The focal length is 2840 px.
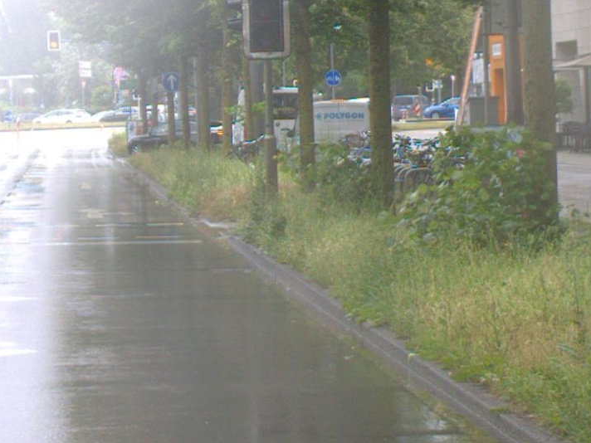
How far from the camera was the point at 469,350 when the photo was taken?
16285mm

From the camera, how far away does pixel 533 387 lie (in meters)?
13.9

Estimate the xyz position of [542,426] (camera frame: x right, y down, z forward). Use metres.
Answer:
(1.14, 0.94, 13.22)

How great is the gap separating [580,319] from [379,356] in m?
3.36

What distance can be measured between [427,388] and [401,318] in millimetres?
1544

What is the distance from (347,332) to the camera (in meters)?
20.2

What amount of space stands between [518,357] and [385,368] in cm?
511

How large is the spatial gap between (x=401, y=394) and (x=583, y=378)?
18.7ft

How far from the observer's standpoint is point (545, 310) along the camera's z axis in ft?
54.7

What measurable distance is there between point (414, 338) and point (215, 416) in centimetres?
3770

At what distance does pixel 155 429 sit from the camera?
55.7m

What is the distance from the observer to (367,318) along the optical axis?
2013 centimetres

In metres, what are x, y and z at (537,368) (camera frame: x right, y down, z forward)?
(1.22, 0.74, 14.47)

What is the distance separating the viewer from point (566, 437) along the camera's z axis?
12.7 metres

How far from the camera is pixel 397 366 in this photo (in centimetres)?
1891

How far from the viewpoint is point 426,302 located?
1861 cm

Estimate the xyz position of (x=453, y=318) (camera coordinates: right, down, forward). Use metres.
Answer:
(0.97, 0.59, 17.44)
